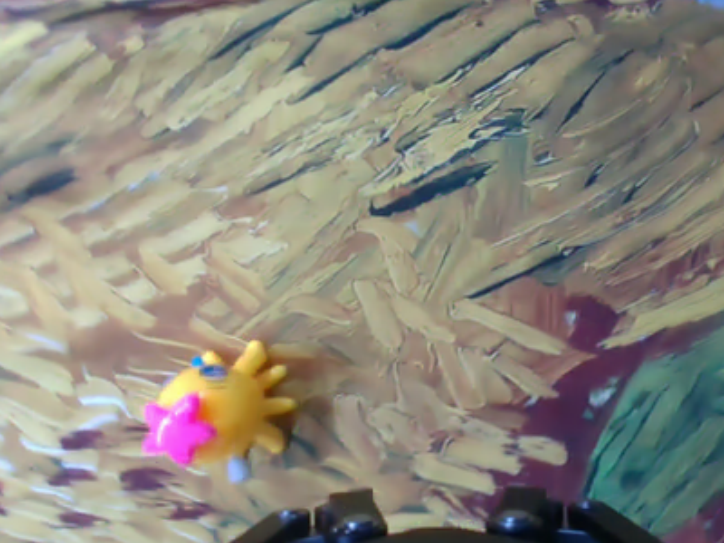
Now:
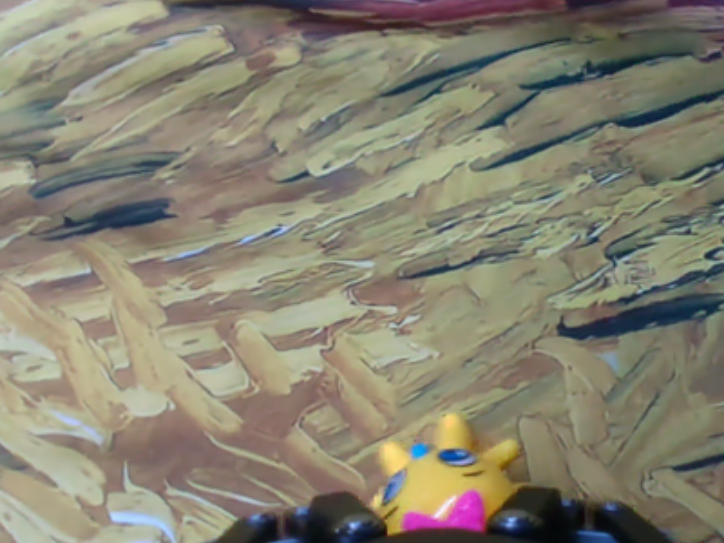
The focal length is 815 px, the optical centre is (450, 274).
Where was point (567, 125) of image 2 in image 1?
[350, 56]
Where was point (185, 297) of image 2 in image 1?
[100, 237]
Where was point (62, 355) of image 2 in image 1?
[25, 294]
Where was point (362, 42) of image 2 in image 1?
[185, 23]
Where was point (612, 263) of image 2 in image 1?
[402, 154]
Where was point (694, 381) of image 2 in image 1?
[474, 231]
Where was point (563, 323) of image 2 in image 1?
[373, 206]
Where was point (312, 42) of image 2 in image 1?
[149, 30]
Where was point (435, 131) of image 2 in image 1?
[255, 79]
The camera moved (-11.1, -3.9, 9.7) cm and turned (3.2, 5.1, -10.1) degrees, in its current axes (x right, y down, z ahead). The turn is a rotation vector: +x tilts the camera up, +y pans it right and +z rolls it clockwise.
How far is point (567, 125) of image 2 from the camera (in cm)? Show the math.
Match in image 1: (350, 56)
Lens distortion: small
Corrected for the turn = (350, 56) rotated by (-3.2, -5.1, 10.1) degrees = (314, 81)
Parallax in x = 314 - 567 = -253 px
Pixels from centre = 314 - 450 = -136 px
Depth = (focal length · move right - pixels from centre · move ahead) / parallax = (815 · (-11.1) - (-136) · 9.7) / (-253) = (-9046.5 - (-1319.2)) / (-253) = -7727.3 / (-253) = 30.5 cm
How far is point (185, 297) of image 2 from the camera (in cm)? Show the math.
Match in image 1: (100, 237)
Lens distortion: small
Corrected for the turn = (100, 237) rotated by (-3.2, -5.1, 10.1) degrees = (21, 212)
Parallax in x = 21 - 185 = -164 px
Pixels from centre = 21 - 450 = -429 px
Depth = (focal length · move right - pixels from centre · move ahead) / parallax = (815 · (-11.1) - (-429) · 9.7) / (-164) = (-9046.5 - (-4161.3)) / (-164) = -4885.2 / (-164) = 29.8 cm
